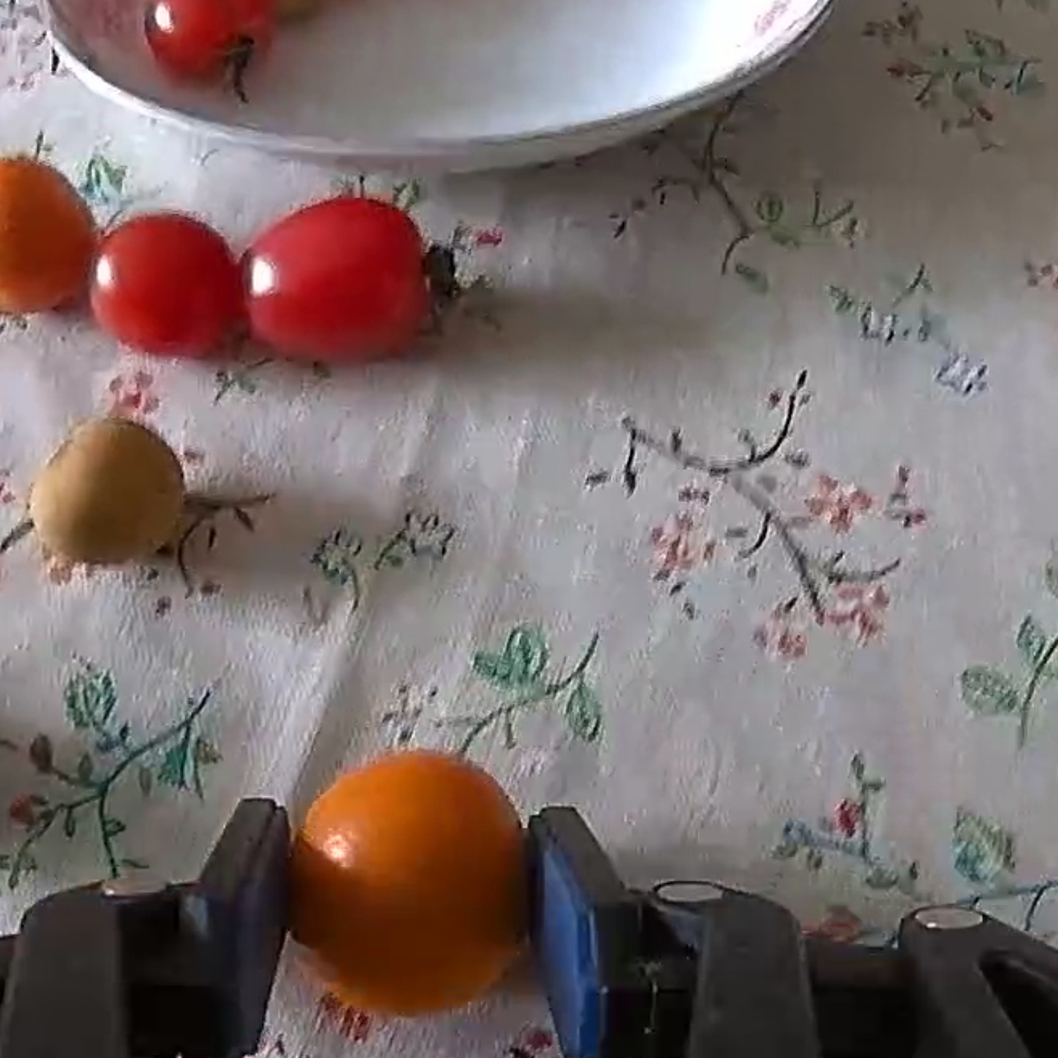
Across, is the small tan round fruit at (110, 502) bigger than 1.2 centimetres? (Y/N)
Y

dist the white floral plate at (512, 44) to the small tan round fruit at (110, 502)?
It's about 14.6 centimetres.

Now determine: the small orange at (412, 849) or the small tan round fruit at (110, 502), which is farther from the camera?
Probably the small tan round fruit.

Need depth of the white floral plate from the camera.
Around 25.8 centimetres.

